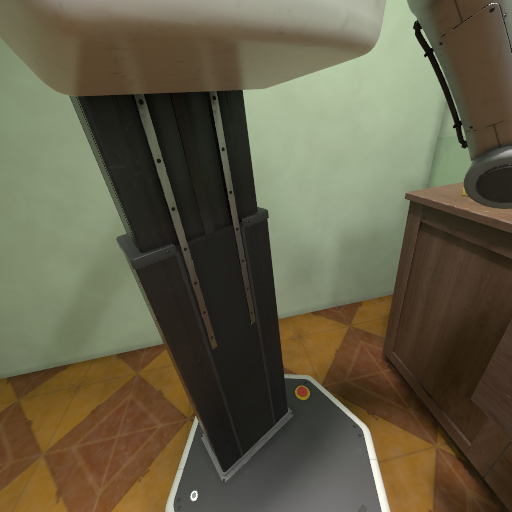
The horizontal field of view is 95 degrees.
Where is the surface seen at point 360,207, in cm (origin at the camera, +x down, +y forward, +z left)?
(-24.6, 119.2, -53.0)

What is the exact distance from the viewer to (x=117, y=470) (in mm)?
867

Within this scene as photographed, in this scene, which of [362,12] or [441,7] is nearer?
[362,12]

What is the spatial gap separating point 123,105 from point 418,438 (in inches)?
48.52

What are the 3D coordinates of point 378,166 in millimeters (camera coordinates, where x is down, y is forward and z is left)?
(-423, 1111, -579)

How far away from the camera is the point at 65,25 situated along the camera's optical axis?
9.6 cm

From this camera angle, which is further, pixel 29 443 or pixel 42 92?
pixel 29 443

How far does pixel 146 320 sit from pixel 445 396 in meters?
1.334

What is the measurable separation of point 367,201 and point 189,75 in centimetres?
117.8

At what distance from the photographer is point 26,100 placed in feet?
2.643

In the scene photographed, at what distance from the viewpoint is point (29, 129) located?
842 mm

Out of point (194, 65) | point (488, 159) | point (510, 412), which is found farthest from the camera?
point (510, 412)

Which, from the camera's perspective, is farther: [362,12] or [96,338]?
[96,338]

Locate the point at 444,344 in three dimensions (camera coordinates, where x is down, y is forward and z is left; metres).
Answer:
(0.277, 0.735, -0.589)

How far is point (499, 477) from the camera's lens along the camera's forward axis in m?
0.628

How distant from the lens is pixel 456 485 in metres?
0.722

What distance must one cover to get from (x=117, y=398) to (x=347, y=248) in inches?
54.23

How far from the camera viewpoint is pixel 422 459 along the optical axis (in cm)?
78.5

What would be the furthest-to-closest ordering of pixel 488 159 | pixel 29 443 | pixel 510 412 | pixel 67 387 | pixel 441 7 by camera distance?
pixel 67 387, pixel 29 443, pixel 510 412, pixel 488 159, pixel 441 7

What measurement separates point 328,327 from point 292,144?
38.46 inches

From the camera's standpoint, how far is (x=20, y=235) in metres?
0.995

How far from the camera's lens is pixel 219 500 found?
0.572 meters

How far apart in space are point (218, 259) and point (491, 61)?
0.423 meters
